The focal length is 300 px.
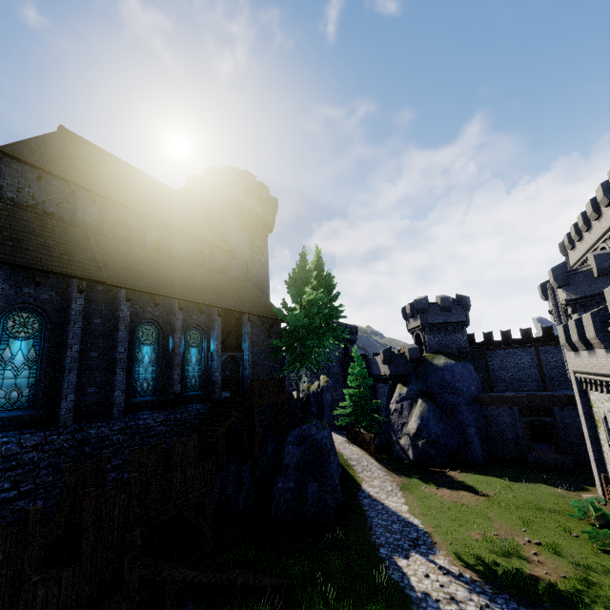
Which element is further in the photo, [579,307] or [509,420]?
[509,420]

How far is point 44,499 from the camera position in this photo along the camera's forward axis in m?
10.5

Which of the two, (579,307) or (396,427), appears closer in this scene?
(579,307)

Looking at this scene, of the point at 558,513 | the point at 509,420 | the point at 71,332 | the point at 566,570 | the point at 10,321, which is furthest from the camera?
the point at 509,420

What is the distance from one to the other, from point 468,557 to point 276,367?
16236 mm

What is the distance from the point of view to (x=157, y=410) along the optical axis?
1551cm

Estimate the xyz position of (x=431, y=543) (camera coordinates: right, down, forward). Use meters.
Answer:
(6.83, 12.90, 16.48)

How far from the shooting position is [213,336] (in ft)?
63.5

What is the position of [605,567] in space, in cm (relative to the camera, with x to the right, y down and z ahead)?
(1258, 1098, 1276)

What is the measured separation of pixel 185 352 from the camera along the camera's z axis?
1764 cm

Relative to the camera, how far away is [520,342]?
120ft

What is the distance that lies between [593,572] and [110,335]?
24.3m

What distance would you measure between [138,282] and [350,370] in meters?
26.7

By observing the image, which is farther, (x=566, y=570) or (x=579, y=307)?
(x=579, y=307)

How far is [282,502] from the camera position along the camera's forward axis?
18406 mm

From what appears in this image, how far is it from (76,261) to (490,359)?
41.1 meters

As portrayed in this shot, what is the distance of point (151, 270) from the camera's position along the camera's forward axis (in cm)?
1702

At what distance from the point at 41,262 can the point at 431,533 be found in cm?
2364

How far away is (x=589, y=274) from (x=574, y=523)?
19670mm

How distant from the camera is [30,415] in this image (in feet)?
36.3

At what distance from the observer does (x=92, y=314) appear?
1358 cm

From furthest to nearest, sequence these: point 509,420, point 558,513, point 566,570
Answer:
point 509,420 > point 558,513 > point 566,570

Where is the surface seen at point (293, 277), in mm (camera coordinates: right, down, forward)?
(-954, -2175, 24422)
